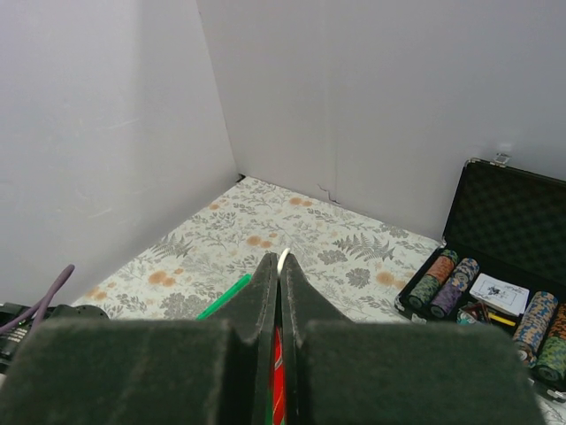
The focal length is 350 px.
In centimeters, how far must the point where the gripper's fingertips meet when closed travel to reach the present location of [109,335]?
11.7

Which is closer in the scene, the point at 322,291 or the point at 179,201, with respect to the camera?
the point at 322,291

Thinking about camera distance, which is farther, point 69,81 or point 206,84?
point 206,84

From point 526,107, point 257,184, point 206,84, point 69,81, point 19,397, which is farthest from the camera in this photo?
point 257,184

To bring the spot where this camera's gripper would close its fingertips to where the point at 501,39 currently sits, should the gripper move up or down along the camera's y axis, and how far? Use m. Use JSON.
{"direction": "up", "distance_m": 0.324}

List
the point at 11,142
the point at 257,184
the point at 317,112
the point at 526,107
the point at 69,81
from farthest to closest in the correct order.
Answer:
the point at 257,184 > the point at 317,112 > the point at 69,81 > the point at 11,142 > the point at 526,107

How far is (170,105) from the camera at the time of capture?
95.4cm

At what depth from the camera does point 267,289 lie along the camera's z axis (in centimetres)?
10.0

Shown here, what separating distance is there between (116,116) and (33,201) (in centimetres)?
27.0

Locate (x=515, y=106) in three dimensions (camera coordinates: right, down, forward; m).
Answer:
(0.428, -0.202, 0.634)

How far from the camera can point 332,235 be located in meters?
0.925

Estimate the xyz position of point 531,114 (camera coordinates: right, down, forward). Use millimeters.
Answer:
(453, -185, 625)

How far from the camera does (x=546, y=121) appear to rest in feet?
2.027

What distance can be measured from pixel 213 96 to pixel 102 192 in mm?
437

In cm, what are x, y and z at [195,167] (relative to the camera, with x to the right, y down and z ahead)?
(-27.6, -15.3, 109.7)

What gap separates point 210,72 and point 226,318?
106.9 centimetres

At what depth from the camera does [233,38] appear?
930 mm

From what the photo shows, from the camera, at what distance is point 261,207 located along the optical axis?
1.064 m

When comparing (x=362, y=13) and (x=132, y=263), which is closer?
(x=362, y=13)

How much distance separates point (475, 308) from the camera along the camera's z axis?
67.3 cm

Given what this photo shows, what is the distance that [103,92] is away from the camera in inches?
31.64

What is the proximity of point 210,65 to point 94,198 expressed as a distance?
0.498 m

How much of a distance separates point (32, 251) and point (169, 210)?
14.60 inches

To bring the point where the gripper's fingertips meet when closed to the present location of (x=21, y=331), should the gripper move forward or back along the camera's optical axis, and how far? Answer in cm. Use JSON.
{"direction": "forward", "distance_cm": 29.1}

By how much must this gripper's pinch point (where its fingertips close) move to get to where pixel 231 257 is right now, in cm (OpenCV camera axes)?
(-13.5, 8.7, 76.1)

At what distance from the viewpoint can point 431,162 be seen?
790 millimetres

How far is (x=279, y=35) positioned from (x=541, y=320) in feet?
2.700
